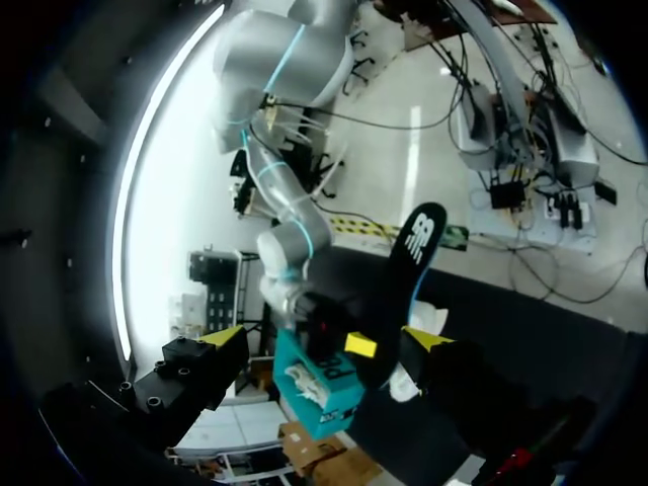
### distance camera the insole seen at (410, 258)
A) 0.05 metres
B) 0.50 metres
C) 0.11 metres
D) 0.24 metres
D

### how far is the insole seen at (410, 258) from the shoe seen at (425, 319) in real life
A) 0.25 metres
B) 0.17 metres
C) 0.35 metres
A

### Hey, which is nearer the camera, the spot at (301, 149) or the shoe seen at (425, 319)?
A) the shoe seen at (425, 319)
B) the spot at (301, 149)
A

